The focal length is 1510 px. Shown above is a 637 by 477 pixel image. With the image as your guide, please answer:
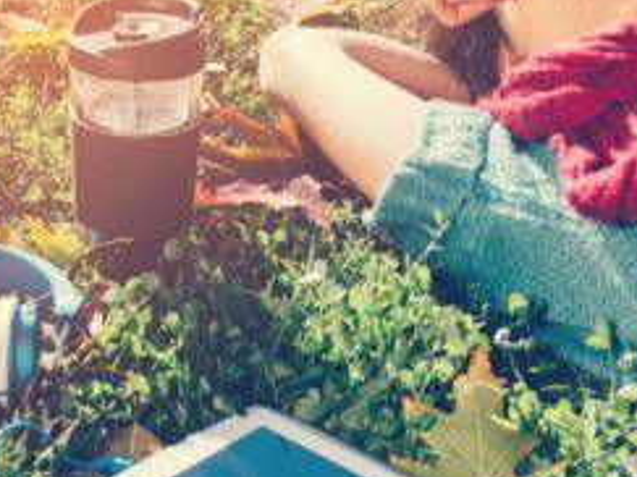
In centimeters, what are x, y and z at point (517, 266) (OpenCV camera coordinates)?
(32, 4, 251)

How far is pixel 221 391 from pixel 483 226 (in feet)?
1.78

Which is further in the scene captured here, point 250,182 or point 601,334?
point 250,182

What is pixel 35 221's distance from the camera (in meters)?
2.61

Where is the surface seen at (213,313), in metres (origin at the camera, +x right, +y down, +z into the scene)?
(-0.17, 0.12, 2.42)

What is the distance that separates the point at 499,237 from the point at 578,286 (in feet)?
0.49

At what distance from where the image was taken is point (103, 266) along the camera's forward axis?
8.40ft

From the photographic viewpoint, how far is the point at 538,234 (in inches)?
97.6

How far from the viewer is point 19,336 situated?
7.04ft

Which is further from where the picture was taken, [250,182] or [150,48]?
[250,182]

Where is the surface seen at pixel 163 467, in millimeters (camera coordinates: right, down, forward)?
(-213, 316, 2087)

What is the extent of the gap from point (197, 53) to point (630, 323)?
0.79 m

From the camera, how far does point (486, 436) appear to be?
2.18m

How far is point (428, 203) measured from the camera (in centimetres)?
256

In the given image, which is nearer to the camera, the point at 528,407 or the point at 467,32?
the point at 528,407

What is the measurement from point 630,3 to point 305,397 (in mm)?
967

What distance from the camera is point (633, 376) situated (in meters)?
2.38

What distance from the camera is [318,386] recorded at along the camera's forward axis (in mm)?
2324

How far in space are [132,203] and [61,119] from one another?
1.78 ft

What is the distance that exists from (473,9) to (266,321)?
2.74 feet

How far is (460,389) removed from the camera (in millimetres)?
2260
